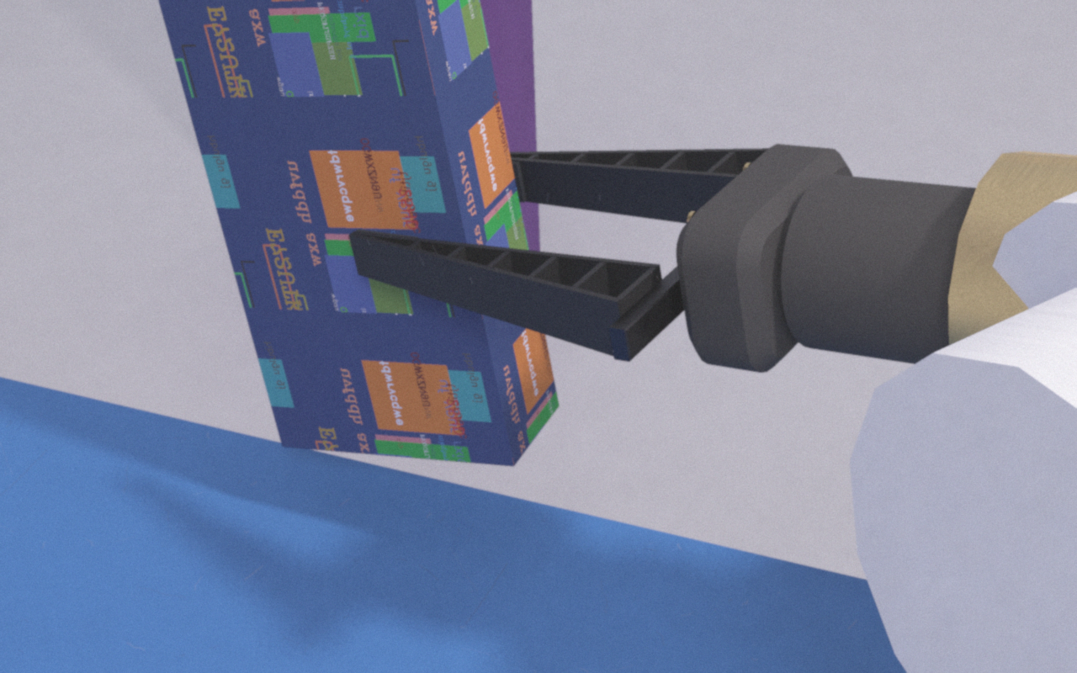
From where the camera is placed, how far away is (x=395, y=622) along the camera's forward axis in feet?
2.19

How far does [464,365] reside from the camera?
0.64 meters

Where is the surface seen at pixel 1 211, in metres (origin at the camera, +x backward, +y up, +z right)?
(-2.480, 0.161, -0.693)

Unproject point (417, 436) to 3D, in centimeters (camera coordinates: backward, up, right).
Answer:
(-66.8, -3.5, -4.2)

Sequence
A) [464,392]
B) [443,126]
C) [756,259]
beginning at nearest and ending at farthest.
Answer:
1. [756,259]
2. [443,126]
3. [464,392]

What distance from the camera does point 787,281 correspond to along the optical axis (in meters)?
0.54

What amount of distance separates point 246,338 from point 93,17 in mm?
898

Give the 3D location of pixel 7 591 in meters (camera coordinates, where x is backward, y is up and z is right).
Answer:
(-0.686, -0.091, -0.190)

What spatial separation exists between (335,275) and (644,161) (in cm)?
11.1

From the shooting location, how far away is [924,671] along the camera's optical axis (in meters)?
0.37

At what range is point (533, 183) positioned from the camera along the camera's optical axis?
645 mm

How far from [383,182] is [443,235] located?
0.03 m

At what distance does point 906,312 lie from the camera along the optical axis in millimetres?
517

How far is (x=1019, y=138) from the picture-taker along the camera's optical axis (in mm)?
2555

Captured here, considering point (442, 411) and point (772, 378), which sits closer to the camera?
point (442, 411)

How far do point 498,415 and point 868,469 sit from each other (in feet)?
0.96

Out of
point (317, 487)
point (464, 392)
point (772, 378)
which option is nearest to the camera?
point (464, 392)

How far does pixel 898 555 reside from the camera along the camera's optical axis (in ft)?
1.20

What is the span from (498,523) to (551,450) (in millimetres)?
1356

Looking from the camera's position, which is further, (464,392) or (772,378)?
(772,378)

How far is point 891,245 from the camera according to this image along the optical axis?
518 millimetres

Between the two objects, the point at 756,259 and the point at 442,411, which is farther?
the point at 442,411
